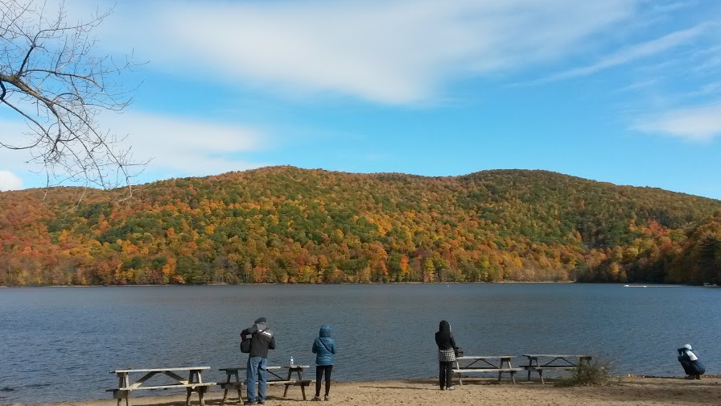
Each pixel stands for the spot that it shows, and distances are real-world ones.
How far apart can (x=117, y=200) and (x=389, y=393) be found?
1000 cm

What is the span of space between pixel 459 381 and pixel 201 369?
7487 millimetres

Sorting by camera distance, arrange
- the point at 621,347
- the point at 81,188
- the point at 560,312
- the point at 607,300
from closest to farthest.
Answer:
the point at 81,188, the point at 621,347, the point at 560,312, the point at 607,300

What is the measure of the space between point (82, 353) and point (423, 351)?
605 inches

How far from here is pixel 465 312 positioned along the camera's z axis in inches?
2117

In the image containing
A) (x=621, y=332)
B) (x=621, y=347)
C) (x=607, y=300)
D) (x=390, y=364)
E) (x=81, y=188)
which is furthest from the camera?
(x=607, y=300)

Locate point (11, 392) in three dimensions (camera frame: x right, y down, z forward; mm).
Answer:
(-10614, 5779, 19374)

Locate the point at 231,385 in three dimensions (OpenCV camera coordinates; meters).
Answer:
(-2.72, 3.85, 13.27)

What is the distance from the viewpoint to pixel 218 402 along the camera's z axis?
13863mm

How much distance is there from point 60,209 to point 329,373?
6.53 m

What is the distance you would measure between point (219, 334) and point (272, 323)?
768cm

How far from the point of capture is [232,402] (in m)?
13.6

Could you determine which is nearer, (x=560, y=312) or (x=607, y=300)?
(x=560, y=312)

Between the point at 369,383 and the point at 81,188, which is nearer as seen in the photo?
the point at 81,188

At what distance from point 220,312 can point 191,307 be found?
406 inches

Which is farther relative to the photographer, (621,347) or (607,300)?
(607,300)

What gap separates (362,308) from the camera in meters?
59.3

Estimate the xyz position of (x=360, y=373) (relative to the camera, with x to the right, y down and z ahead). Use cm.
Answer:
(-1, 587, 2156)

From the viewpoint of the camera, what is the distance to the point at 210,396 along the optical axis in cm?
1566

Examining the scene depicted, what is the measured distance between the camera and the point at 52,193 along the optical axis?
293 inches

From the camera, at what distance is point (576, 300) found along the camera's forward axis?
76.6 metres

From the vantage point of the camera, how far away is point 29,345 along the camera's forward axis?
31.6 metres

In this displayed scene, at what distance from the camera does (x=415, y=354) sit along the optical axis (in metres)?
26.2
